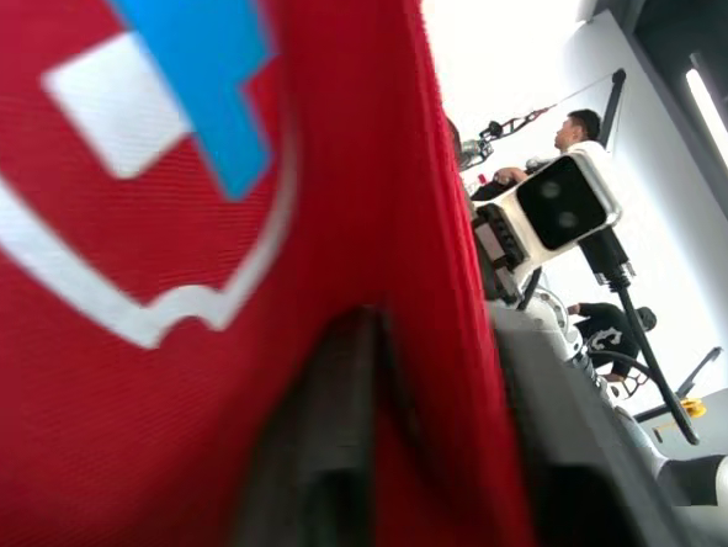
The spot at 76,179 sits seven centimetres from the camera.
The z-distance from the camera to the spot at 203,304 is eight centimetres.
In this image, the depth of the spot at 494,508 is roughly six centimetres.
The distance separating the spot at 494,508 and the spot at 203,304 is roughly five centimetres.
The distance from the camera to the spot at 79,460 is seven centimetres.
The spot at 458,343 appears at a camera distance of six centimetres.
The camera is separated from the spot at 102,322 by seven centimetres.
